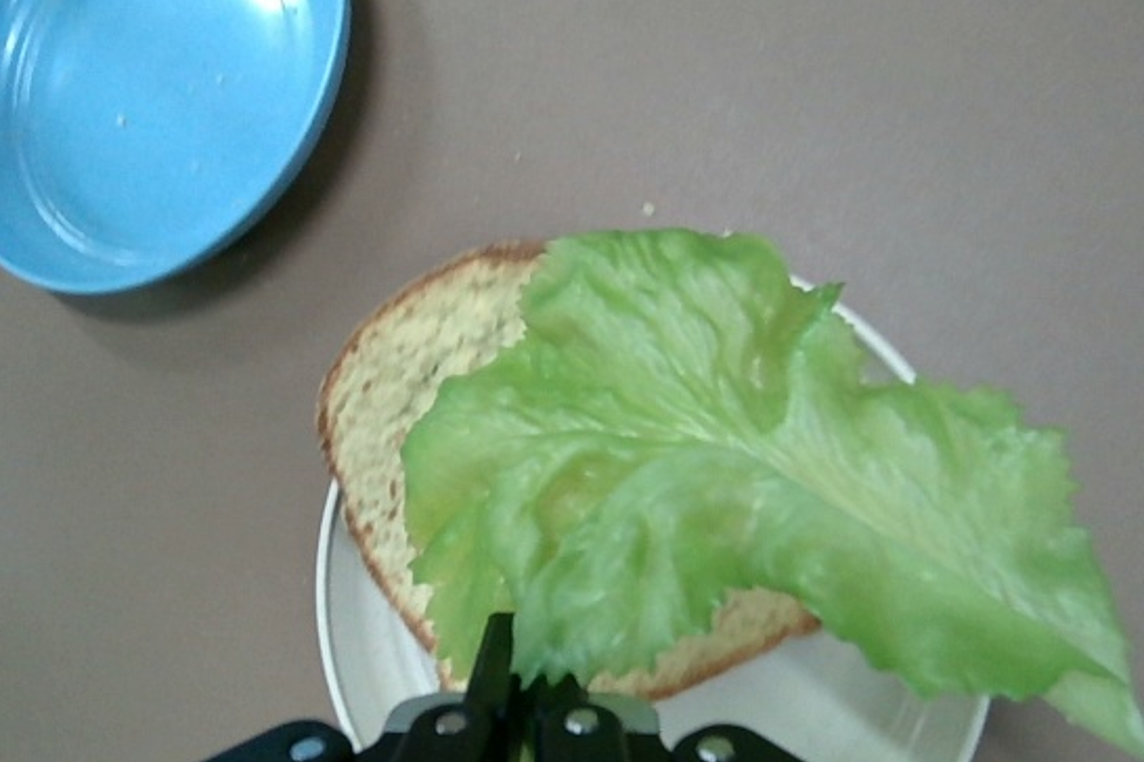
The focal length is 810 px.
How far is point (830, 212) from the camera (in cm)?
26.0
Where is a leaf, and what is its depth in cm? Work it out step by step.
Pixel: (757, 472)
Opposite edges: (409, 433), (1070, 510)
Size in the image = √((1070 - 409)² + (510 - 433)²) = 665 px
True size ≈ 12.8 cm
Distance = focal length × true size / size in the image = 810 × 12.8 / 665 = 15.6 cm
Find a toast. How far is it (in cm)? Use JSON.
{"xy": [390, 407], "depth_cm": 24.4}
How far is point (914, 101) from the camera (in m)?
0.259
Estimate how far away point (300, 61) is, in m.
0.322
